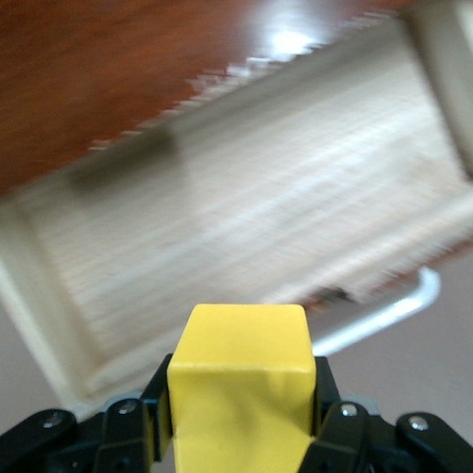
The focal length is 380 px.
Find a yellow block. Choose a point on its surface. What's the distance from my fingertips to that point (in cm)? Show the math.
Where the fingertips would meet: pixel (249, 376), depth ≈ 16.4 cm
Yellow block: pixel (242, 367), depth ≈ 12.7 cm
Ahead = object depth - fingertip depth = 12.7 - 16.4 = -3.7 cm
Right of the fingertips ≈ 0.0 cm
Down from the fingertips ≈ -1.7 cm
Distance = √(ahead² + right² + down²) = √((-3.7)² + 0.0² + (-1.7)²) = 4.1 cm
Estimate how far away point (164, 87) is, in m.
0.196
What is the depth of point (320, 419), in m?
0.125
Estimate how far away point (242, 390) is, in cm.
12.7
